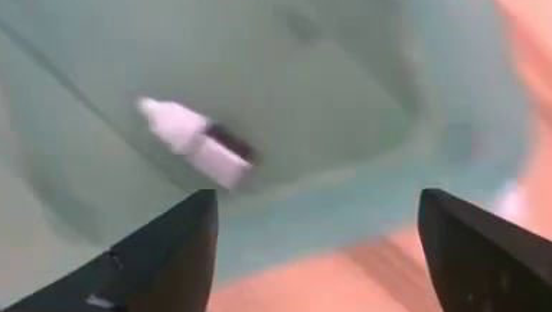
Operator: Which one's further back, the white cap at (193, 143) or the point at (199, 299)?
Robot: That would be the white cap at (193, 143).
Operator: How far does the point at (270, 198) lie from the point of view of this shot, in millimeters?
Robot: About 202 millimeters.
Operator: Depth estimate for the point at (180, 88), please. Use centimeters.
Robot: Close to 19.7 centimeters.
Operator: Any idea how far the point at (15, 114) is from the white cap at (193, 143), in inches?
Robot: approx 3.0 inches
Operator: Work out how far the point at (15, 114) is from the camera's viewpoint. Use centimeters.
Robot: Close to 20.0 centimeters.
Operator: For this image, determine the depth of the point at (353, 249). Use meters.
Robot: About 0.203 meters.
